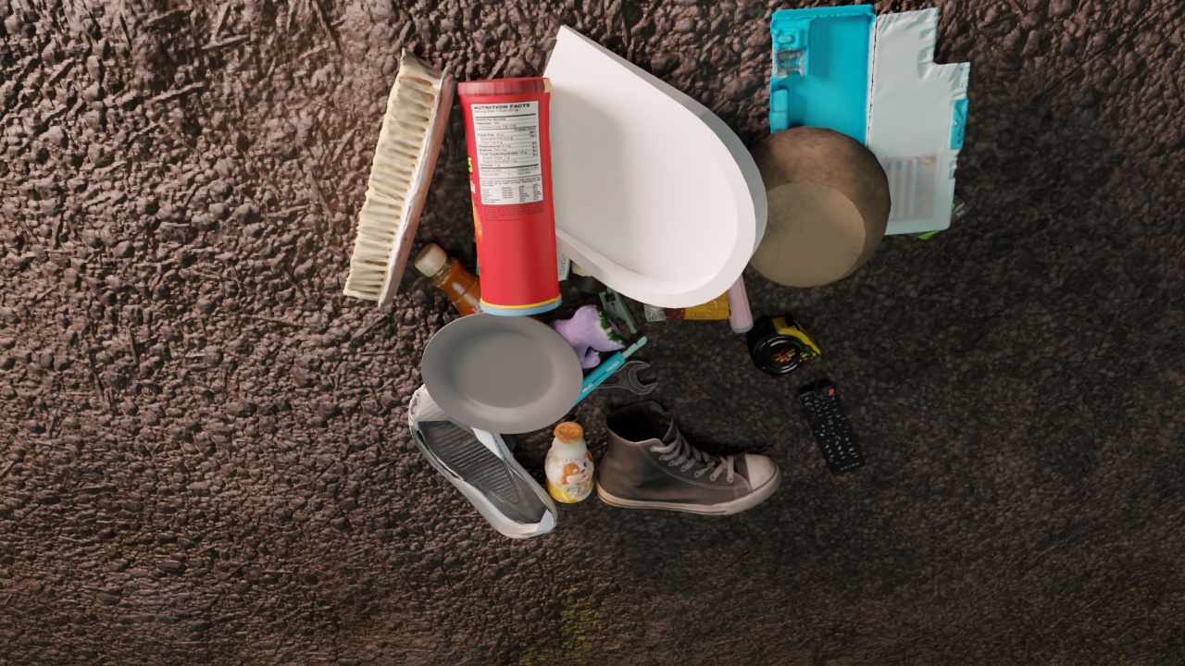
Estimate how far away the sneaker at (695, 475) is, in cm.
105.7
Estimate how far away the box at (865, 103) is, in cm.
80.9
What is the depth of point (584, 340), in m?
0.946
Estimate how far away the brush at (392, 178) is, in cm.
83.4
